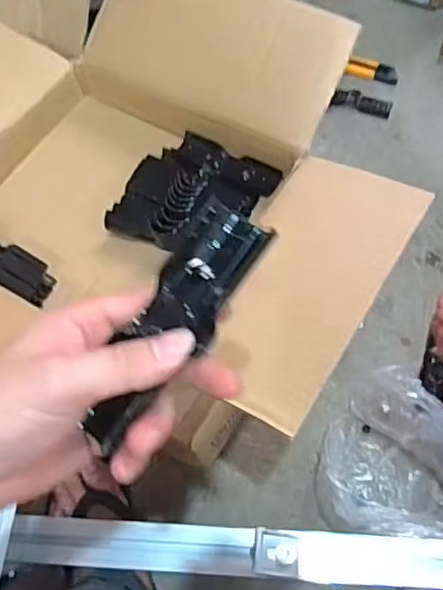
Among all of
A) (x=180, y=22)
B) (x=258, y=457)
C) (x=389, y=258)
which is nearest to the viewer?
(x=389, y=258)

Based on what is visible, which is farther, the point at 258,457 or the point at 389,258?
the point at 258,457

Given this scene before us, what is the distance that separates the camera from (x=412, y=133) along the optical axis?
37.45 inches

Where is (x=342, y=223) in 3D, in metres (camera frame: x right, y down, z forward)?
(0.111, -0.065, 0.552)

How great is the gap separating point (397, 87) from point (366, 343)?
0.456m

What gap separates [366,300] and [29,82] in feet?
1.472

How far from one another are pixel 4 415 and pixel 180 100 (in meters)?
0.522

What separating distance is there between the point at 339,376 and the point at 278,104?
0.356 m

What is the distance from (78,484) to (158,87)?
468 mm

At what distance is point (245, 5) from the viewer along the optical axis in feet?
2.074

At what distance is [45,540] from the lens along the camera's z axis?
589 millimetres

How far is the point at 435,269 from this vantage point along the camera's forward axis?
845mm

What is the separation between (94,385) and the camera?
0.269m

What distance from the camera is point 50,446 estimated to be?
0.269 meters

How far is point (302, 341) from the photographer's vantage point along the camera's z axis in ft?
1.630

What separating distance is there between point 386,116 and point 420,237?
0.226 meters

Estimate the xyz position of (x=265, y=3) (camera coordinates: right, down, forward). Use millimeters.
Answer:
(46, -303, 622)

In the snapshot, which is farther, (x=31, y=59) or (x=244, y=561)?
(x=31, y=59)

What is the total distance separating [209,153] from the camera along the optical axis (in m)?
0.697

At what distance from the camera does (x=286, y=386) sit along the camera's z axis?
0.478 meters

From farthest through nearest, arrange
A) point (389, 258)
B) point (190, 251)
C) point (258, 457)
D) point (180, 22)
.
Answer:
point (258, 457) → point (180, 22) → point (389, 258) → point (190, 251)

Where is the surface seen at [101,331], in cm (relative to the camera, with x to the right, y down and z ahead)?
(-5.8, 1.8, 30.2)

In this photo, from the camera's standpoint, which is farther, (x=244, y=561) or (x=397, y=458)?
(x=397, y=458)
